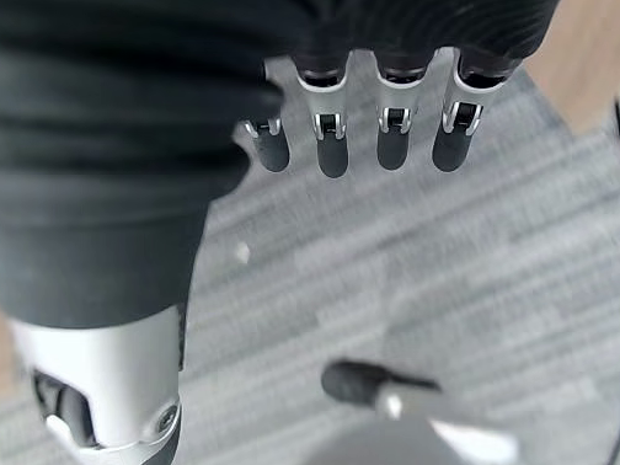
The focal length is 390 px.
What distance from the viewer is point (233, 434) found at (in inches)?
22.61

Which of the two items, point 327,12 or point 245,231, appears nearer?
point 327,12

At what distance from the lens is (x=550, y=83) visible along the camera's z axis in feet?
1.46

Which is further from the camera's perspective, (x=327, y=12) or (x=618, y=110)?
(x=618, y=110)

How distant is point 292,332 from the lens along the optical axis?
56.5 cm

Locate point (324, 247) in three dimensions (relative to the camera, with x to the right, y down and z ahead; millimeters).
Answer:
(21, 23, 567)

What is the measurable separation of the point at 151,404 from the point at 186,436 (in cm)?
60.8

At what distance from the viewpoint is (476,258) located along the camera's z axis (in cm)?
52.3

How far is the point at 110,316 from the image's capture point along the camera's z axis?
0.06 metres

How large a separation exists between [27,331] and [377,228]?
511mm

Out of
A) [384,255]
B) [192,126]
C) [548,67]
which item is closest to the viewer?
[192,126]

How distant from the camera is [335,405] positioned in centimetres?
54.3

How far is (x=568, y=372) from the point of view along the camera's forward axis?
0.48 metres

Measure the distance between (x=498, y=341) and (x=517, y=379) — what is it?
0.174 ft

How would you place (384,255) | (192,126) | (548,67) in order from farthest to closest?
(384,255), (548,67), (192,126)

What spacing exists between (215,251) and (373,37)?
0.55 metres

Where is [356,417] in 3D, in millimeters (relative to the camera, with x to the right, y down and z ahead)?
(65, 263, 536)

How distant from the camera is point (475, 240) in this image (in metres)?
0.53

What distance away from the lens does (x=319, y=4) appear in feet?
0.21

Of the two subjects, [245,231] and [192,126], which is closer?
[192,126]

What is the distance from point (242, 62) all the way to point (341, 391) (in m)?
0.54

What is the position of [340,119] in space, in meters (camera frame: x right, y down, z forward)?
(0.013, -0.048, 0.169)

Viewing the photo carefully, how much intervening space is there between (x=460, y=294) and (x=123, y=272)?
0.52 metres
